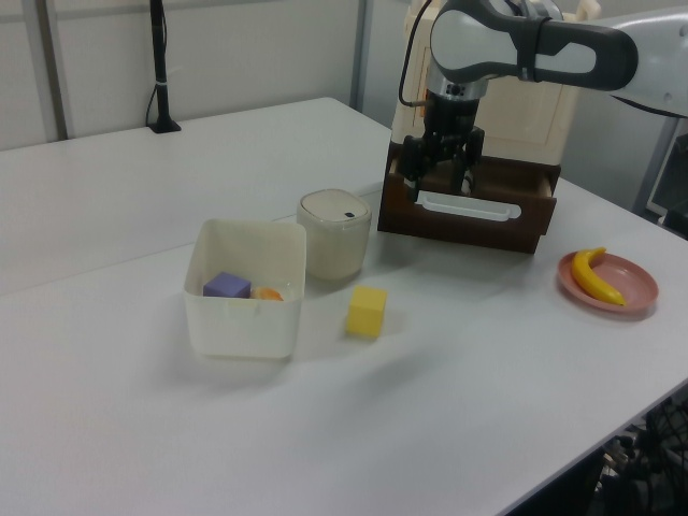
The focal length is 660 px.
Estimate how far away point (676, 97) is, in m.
0.64
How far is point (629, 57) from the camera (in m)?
0.63
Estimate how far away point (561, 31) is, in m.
0.67
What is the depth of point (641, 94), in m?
0.65
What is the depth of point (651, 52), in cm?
63.0
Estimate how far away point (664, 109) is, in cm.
66.3
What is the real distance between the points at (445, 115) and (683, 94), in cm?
34.9
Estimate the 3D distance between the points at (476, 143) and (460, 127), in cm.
8.6
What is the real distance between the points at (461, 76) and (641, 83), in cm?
20.5
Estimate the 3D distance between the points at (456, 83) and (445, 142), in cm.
10.1
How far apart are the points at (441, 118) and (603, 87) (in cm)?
29.9
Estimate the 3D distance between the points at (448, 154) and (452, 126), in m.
0.06
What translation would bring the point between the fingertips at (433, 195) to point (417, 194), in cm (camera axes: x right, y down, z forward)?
-3.0, 0.2, -3.9
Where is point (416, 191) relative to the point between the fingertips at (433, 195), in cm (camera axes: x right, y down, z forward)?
-3.2, -0.1, -4.2
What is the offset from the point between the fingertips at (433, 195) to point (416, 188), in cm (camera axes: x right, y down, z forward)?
-3.2, -0.5, -4.4
